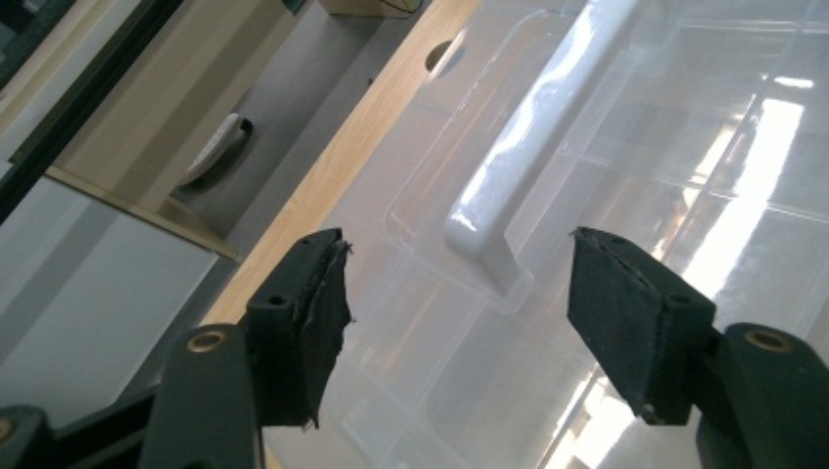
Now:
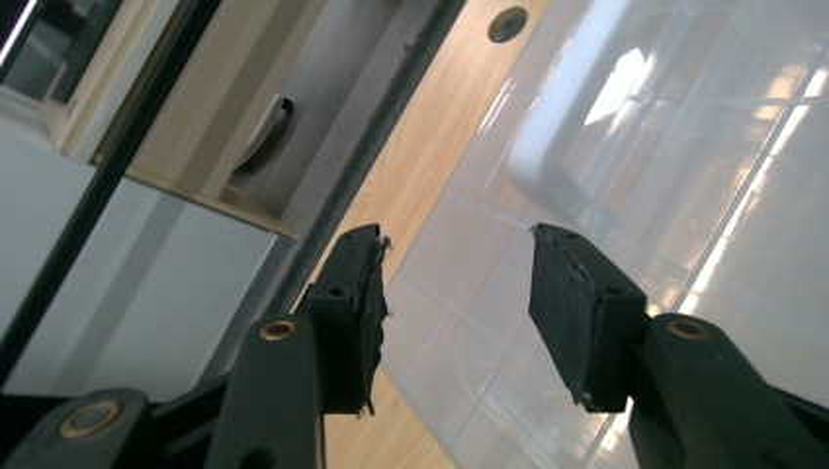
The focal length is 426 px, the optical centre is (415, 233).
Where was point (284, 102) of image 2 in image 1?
[243, 122]
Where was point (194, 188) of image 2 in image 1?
[131, 199]
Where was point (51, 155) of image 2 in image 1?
out of view
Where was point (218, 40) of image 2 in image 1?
[174, 51]
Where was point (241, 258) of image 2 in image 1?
[175, 277]
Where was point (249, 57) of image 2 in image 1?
[206, 72]
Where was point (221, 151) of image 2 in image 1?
[166, 163]
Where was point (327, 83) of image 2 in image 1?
[289, 107]
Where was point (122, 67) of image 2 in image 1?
[63, 65]
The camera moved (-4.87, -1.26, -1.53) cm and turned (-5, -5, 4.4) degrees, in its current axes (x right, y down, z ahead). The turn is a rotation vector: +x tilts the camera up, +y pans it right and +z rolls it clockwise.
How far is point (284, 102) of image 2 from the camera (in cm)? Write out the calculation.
Match in image 1: (243, 122)
Lens distortion: small
Corrected for the turn = (243, 122) rotated by (5, 5, -4.4) degrees = (272, 98)
Shift in x = 272 - 284 = -12 px
Pixels from centre = 272 - 415 = -143 px
Depth = (focal length * move right - pixels from centre * move ahead) / shift = (426 * (-4.87) - (-143) * (-1.53)) / (-12) = (-2074.62 - 218.79) / (-12) = -2293.41 / (-12) = 191.1 cm
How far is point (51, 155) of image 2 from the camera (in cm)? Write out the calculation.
Match in image 1: out of view, so can't triangulate
Depth by eye ~ 105.1 cm
